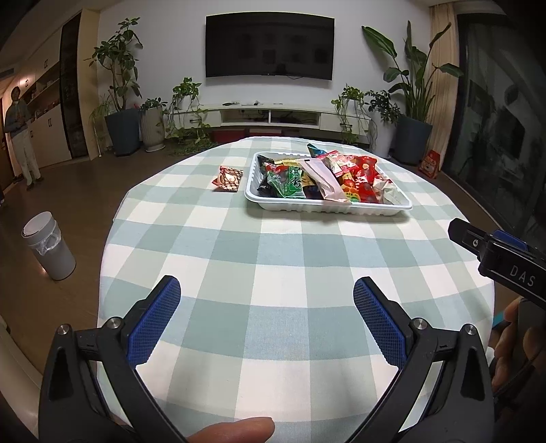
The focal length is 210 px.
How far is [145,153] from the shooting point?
219.1cm

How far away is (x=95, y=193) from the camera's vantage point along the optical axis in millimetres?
1485

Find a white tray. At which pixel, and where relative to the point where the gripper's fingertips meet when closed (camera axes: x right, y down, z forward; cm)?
(327, 206), offset (9.5, -5.5, 18.9)

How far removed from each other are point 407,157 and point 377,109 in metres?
0.672

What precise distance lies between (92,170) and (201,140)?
147.7 centimetres

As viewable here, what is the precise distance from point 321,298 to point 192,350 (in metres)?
0.139

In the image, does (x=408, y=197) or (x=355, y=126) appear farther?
(x=355, y=126)

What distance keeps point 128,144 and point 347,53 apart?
2.842 meters

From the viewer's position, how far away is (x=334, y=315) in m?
0.189

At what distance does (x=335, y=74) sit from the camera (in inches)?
73.74

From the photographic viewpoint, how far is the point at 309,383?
13.3cm

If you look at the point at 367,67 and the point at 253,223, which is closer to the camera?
the point at 253,223

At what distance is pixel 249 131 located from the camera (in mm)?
2203

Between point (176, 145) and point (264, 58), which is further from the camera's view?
point (176, 145)

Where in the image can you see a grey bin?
[47, 248]

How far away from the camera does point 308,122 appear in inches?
84.60

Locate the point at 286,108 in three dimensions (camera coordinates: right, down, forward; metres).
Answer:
(0.208, -1.127, 1.938)

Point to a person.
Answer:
[20, 136]

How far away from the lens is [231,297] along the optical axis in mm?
207

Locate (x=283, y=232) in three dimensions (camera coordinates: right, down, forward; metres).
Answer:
(0.024, 0.019, 0.295)
